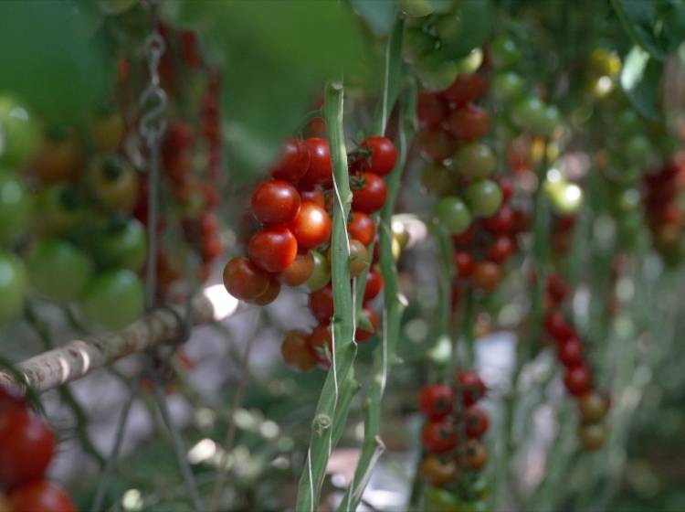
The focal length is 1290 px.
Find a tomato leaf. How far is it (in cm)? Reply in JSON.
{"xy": [642, 81], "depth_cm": 97.9}
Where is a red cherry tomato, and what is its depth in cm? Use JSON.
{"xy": [275, 202], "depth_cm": 76.3}
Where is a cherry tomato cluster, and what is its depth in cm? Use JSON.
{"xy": [311, 237], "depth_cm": 78.6}
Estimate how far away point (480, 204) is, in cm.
101.1
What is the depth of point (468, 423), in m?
1.012
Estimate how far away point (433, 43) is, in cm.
88.5
